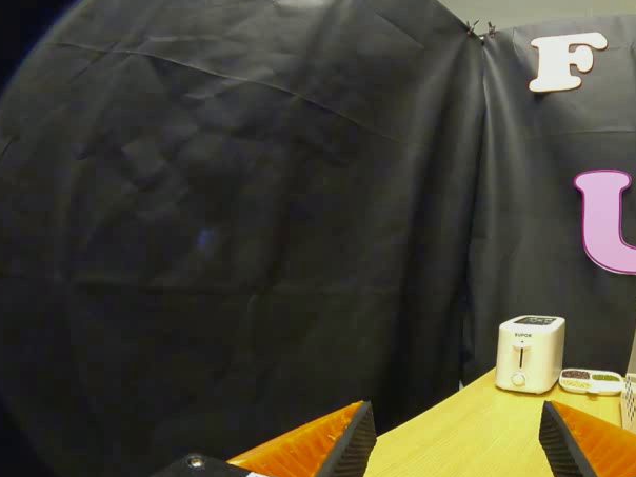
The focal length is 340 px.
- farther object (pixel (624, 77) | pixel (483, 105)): Pixel (483, 105).
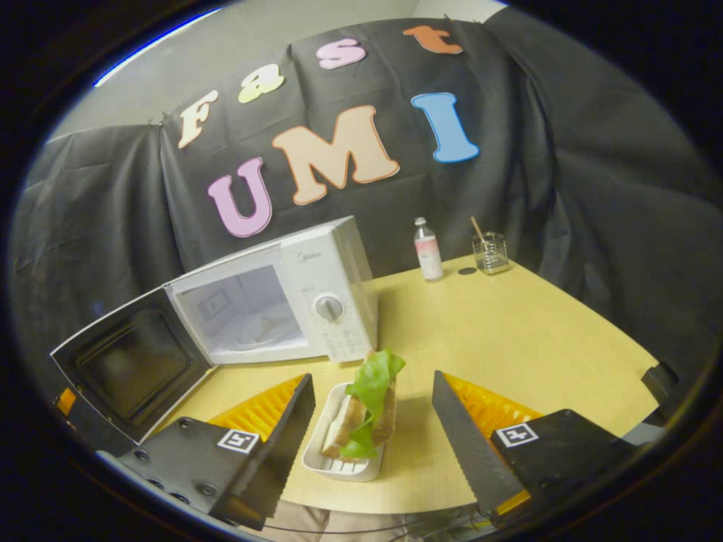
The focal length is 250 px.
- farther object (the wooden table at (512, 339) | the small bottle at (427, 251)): The small bottle.
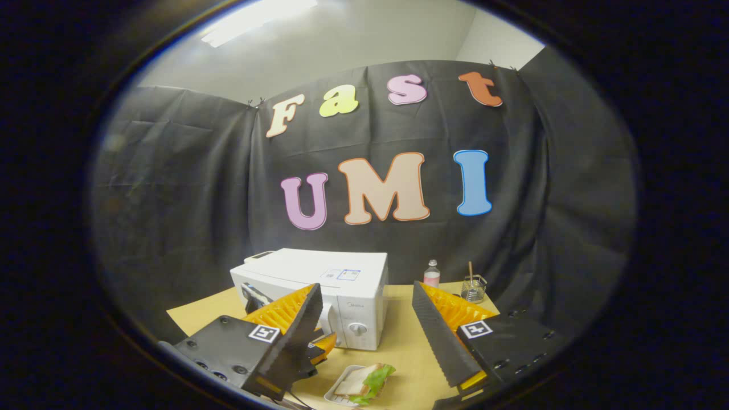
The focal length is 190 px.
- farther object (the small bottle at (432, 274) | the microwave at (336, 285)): The small bottle.
